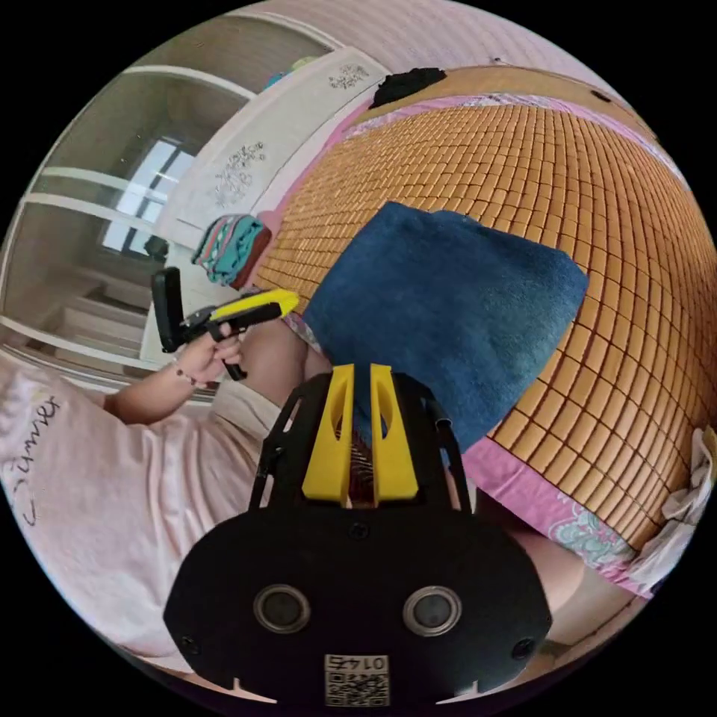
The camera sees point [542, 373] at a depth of 17.8 centimeters.
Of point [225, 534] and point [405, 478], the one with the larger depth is point [405, 478].
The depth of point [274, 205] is 87.3 centimeters.
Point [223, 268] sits 64.2 centimeters from the camera.
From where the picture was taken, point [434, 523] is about 4.4 centimeters away.
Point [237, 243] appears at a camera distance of 61.4 centimeters.
